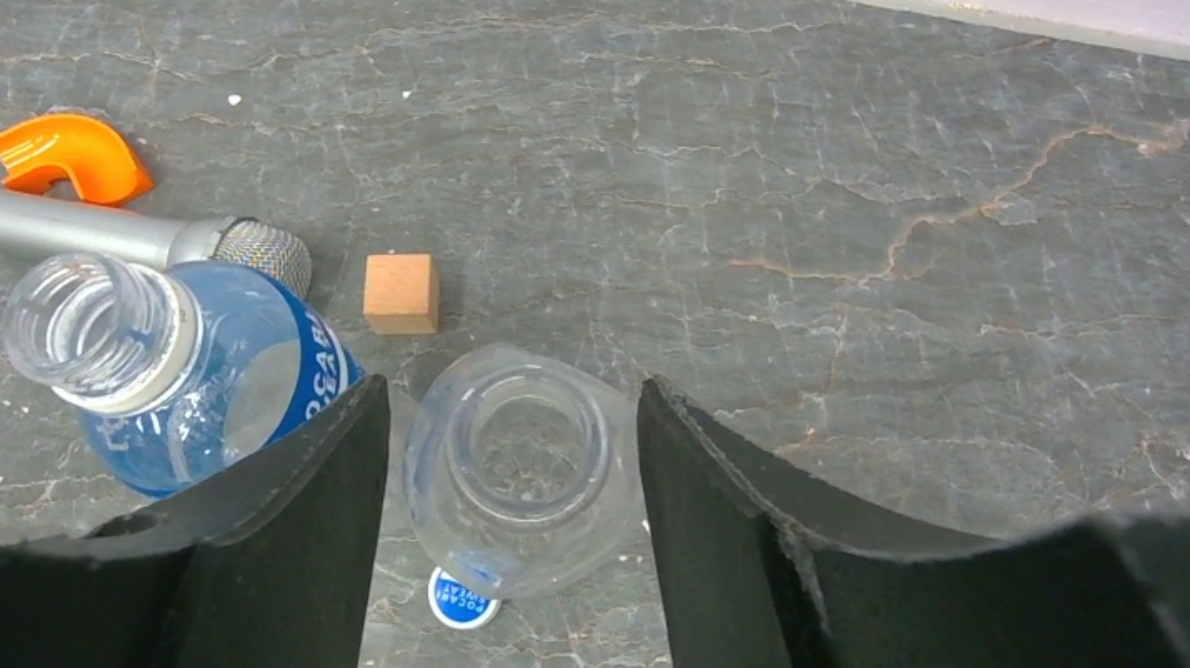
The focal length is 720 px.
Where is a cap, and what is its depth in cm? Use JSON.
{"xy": [464, 608], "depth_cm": 29.1}
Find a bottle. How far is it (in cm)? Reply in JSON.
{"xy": [194, 358], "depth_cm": 14.9}
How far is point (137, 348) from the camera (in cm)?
13.9
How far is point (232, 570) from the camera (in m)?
0.067
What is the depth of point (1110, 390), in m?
0.329
